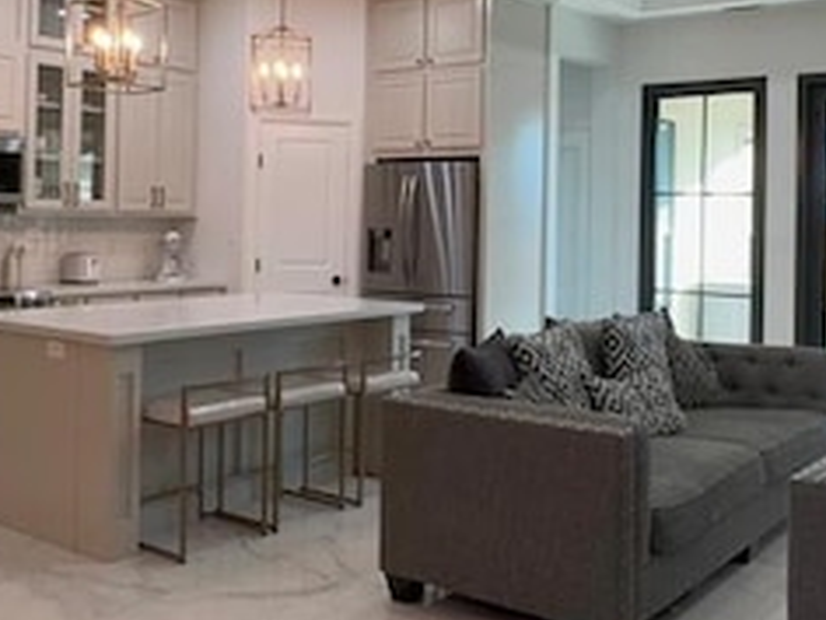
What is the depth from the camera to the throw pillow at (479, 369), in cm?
354.1
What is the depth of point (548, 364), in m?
3.713
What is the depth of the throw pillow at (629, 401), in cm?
394.9
